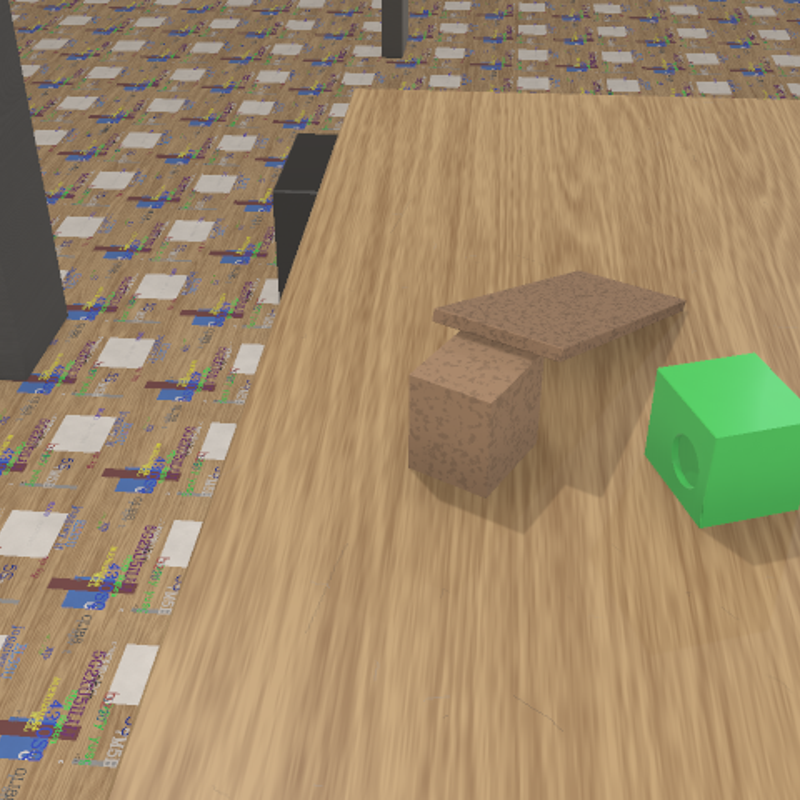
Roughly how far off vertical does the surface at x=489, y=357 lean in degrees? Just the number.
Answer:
90
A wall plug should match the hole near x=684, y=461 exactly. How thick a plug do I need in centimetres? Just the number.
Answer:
2.8
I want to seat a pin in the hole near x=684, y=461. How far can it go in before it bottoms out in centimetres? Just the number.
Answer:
0.4
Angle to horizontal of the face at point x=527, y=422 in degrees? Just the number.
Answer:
90
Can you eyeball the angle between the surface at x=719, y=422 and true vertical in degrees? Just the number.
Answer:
90
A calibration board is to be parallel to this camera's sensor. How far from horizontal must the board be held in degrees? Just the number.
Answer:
55
